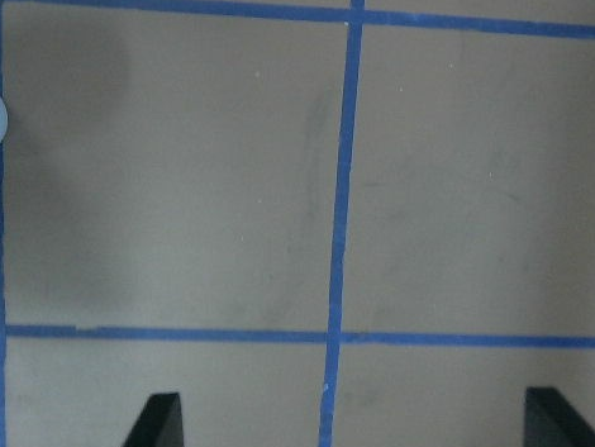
Operator: Is the point at (x=185, y=376) in excess of 20 cm from the lens? (yes/no)
Robot: Yes.
Operator: How far away does the point at (x=267, y=109) sit from the point where this was shot? Answer in a sentence.
Robot: It's 40.7 cm away.
Operator: Is the point at (x=91, y=60) less than 20 cm from the camera? (yes/no)
Robot: No.
